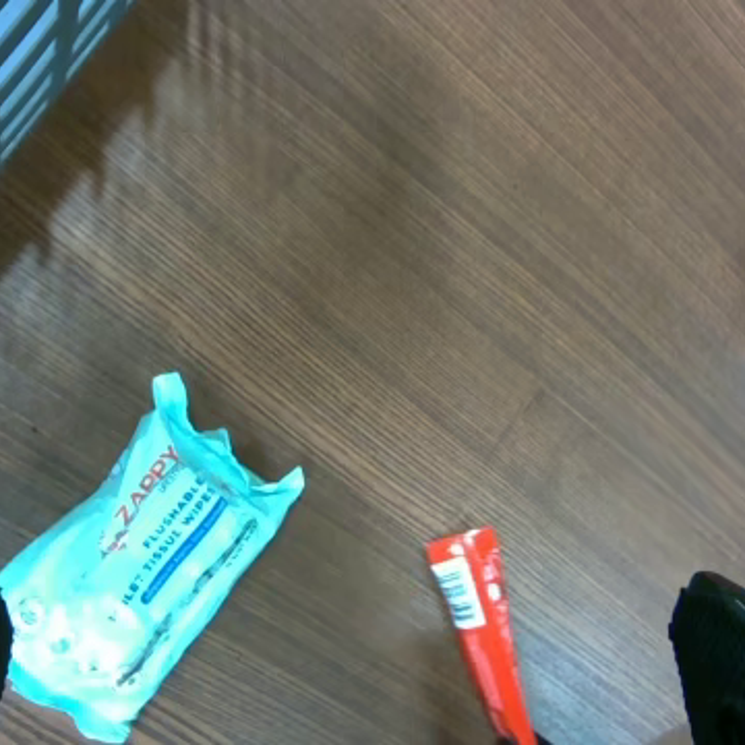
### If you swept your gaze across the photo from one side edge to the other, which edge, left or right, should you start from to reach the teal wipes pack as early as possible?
left

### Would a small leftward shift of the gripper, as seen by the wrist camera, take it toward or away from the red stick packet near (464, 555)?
away from

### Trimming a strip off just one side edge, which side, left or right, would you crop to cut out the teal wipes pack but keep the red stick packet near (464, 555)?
left

